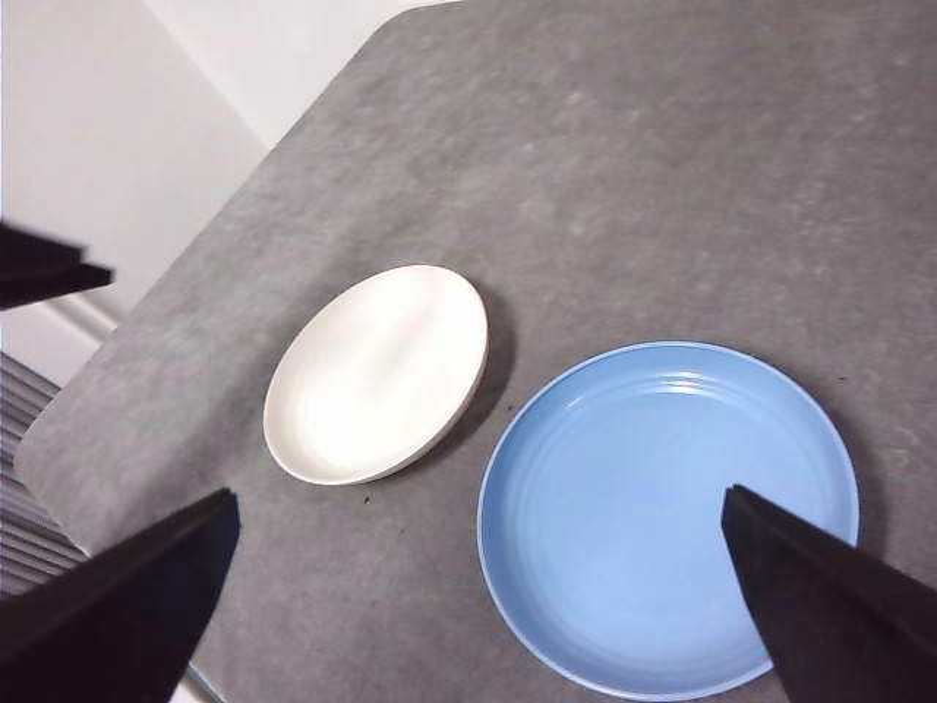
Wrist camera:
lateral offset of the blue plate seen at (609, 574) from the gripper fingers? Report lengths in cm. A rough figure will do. 7 centimetres right.
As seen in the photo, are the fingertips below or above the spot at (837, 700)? Above.
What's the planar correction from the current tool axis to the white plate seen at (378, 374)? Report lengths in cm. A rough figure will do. 8 centimetres left; 14 centimetres down.
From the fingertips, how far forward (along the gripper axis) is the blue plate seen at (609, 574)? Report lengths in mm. 186 millimetres.
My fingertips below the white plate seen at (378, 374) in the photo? Yes.
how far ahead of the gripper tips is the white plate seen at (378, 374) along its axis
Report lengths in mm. 384 millimetres.
